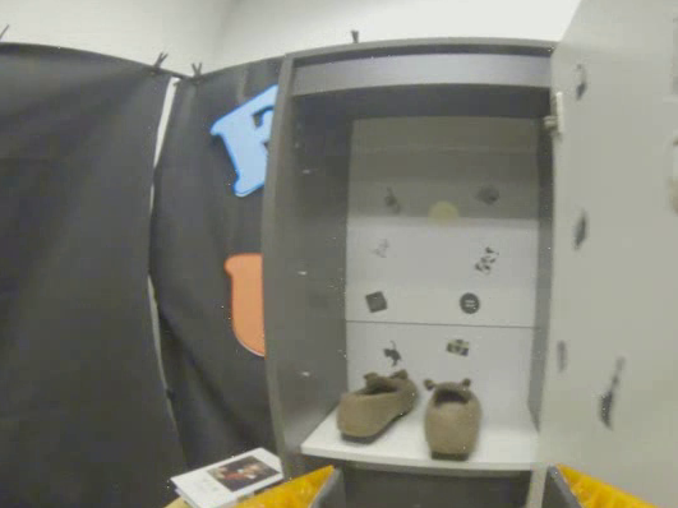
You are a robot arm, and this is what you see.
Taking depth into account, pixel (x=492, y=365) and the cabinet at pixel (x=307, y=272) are 15.2 inches apart.
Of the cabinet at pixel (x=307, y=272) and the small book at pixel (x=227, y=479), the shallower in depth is the cabinet.
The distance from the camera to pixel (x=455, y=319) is 28.3 inches.
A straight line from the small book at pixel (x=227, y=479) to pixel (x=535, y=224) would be 34.9 inches long.
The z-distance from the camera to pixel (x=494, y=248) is 27.7 inches.
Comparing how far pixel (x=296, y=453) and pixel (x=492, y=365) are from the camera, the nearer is pixel (x=296, y=453).
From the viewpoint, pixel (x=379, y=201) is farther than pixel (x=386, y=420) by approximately 8.1 inches.
